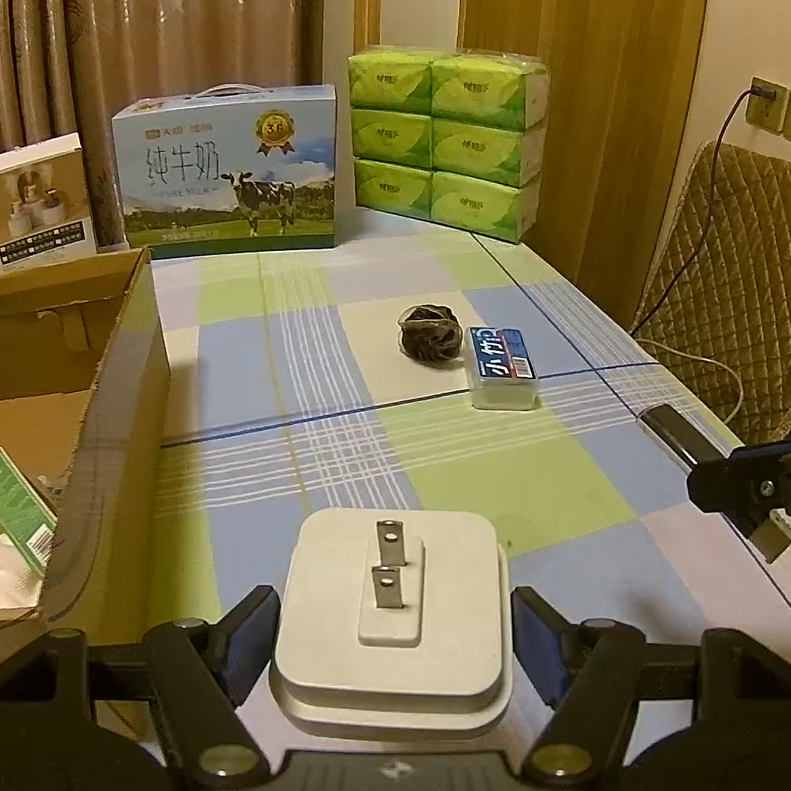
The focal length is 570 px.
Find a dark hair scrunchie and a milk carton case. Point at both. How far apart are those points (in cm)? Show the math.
Dark hair scrunchie: pixel (428, 332), depth ≈ 48.9 cm
Milk carton case: pixel (228, 172), depth ≈ 60.7 cm
Difference across the image ≈ 32.9 cm
Depth difference = 60.7 − 48.9 = 11.8 cm
Distance = √(difference across the image² + depth difference²) = √(32.9² + 11.8²) = 35.0 cm
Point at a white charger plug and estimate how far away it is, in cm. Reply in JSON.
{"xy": [391, 607], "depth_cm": 12.7}
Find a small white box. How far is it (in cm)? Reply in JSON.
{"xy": [38, 203], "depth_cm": 51.1}
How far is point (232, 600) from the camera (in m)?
0.331
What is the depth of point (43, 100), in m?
1.029
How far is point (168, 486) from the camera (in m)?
0.397
